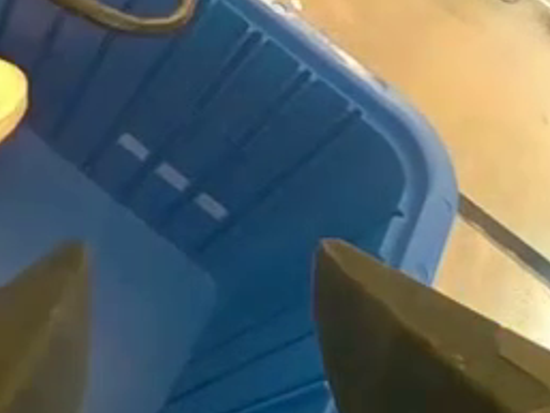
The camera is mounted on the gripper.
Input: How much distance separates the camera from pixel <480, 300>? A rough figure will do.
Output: 195 centimeters.
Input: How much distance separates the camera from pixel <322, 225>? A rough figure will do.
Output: 40 centimeters.
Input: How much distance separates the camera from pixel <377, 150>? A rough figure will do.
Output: 37 centimeters.
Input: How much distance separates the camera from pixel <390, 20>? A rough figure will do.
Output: 232 centimeters.
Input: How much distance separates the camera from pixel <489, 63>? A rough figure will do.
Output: 250 centimeters.
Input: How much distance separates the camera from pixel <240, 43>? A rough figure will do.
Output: 36 centimeters.
